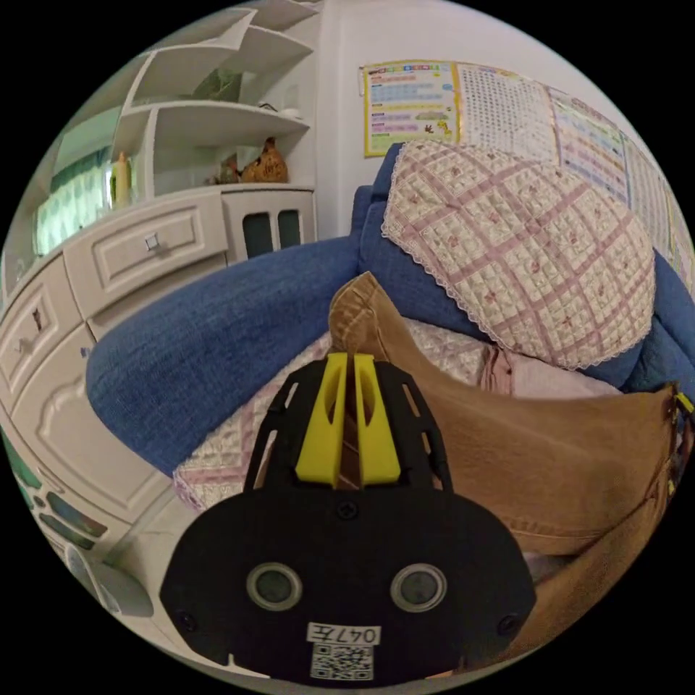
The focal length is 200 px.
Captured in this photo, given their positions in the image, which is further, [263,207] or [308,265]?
[263,207]

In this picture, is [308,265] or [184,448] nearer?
[184,448]

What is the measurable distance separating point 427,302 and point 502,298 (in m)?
0.287

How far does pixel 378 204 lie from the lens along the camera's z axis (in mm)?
725

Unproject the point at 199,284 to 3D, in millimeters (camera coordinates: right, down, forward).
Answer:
(-393, -176, 412)

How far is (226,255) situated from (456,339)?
44.12 inches

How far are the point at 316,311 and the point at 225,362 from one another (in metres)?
0.362

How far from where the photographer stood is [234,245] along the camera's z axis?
2.709ft

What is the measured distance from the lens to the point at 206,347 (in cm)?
38.7

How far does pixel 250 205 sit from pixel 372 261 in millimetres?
716

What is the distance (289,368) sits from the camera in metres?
0.619

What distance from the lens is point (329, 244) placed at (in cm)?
80.7

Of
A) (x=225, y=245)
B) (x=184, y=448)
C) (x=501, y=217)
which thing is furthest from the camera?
(x=225, y=245)

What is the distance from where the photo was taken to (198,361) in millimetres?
374

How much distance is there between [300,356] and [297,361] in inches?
1.19

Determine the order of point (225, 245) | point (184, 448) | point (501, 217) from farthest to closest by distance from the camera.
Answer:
point (225, 245)
point (501, 217)
point (184, 448)

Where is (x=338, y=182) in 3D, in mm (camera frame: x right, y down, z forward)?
(-110, -1315, 1220)

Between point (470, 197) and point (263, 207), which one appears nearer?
point (470, 197)

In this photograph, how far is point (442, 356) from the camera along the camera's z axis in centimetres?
67.5

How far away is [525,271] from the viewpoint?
520 millimetres

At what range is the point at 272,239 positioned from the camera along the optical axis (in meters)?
1.033

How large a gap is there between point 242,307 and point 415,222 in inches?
26.34

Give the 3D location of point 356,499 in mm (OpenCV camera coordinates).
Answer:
(1, 43, 50)
